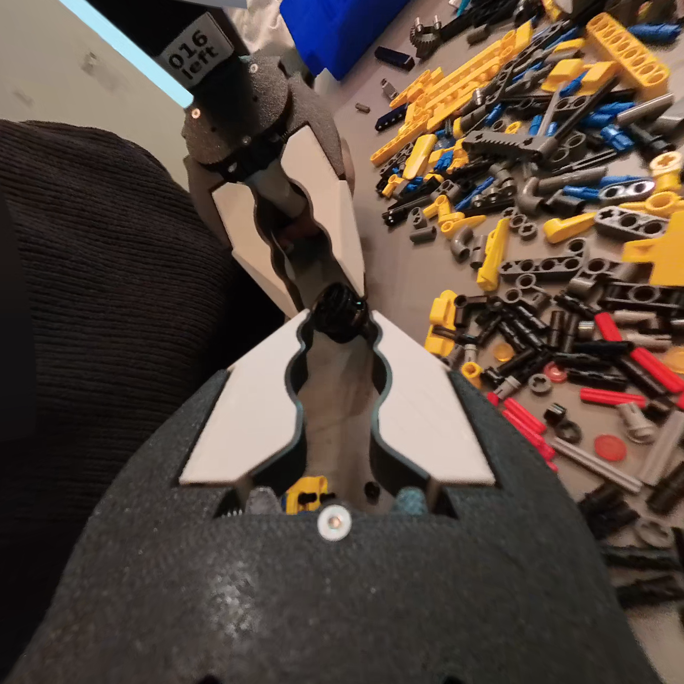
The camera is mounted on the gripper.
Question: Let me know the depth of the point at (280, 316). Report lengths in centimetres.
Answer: about 31.3 centimetres

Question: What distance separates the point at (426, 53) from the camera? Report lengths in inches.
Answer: about 10.4 inches

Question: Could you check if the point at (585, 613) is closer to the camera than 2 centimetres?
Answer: no

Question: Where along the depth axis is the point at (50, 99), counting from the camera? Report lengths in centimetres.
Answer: about 275.0 centimetres

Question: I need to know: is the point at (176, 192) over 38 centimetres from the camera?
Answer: no

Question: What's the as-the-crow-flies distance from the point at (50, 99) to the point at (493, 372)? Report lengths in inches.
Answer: about 178.4 inches

